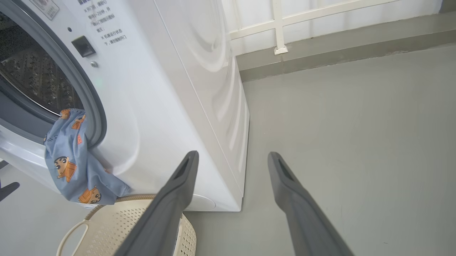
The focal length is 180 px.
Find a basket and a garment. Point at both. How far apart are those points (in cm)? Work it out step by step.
Basket: pixel (109, 224), depth ≈ 45.8 cm
Garment: pixel (87, 185), depth ≈ 35.3 cm
Offset across the image ≈ 14.1 cm
Depth offset = 45.8 - 35.3 = 10.5 cm
Total distance = √(offset across the image² + depth offset²) = √(14.1² + 10.5²) = 17.6 cm
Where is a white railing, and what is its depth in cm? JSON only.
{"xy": [323, 11], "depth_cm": 82.6}
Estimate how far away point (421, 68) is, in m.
0.647
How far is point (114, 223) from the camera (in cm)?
46.4
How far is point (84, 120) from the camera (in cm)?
34.2
